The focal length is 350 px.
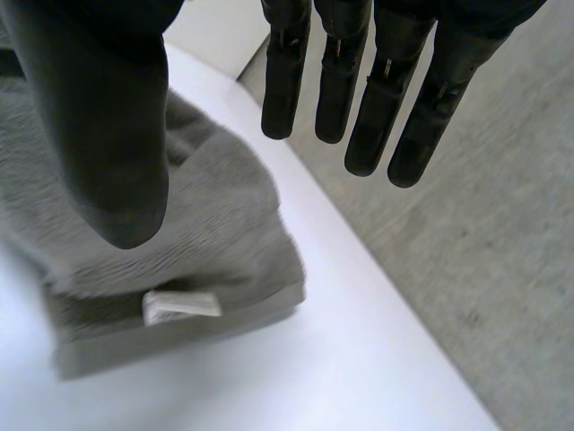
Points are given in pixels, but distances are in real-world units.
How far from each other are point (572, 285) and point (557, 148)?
0.644 feet

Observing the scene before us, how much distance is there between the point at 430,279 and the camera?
60.1 centimetres

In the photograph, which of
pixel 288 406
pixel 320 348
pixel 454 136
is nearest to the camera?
pixel 288 406

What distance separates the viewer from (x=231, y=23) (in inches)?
32.48

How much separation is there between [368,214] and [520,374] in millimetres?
344

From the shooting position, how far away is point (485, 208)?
562 millimetres

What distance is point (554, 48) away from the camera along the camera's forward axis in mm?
529

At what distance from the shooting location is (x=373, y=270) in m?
0.62

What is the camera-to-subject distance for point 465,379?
55.0cm

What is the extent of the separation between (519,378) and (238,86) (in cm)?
83.4

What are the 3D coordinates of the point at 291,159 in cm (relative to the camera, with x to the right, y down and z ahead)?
(1.7, -11.5, 76.6)

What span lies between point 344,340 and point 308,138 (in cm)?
49.4

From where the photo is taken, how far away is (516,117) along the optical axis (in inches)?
21.64

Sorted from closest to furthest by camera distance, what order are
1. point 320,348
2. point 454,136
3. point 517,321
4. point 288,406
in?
point 288,406
point 320,348
point 517,321
point 454,136

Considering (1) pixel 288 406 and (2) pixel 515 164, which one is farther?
(2) pixel 515 164

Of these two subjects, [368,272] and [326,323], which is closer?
[326,323]

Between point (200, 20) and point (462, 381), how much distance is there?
869 mm

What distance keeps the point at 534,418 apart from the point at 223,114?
701 mm

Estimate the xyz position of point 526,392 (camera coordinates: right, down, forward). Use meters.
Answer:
(0.349, 0.259, 0.504)

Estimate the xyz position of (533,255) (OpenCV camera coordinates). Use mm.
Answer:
(368, 63, 517)

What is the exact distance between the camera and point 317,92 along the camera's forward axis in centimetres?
79.4

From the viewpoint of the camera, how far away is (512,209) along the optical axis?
539mm
